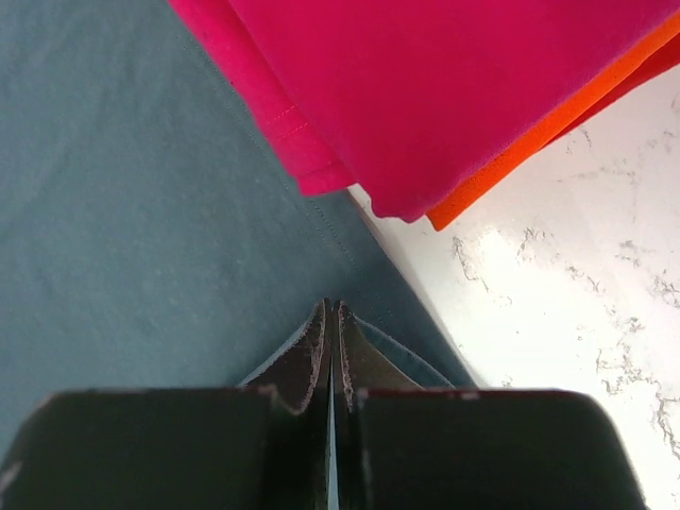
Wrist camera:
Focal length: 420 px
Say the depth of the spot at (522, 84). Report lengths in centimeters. 10.4
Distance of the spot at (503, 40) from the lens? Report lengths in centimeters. 10.2
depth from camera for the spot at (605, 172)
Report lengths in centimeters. 17.3
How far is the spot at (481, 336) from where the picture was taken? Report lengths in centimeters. 19.4
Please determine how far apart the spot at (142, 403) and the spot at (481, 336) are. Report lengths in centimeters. 18.3
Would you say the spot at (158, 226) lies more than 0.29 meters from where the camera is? No.
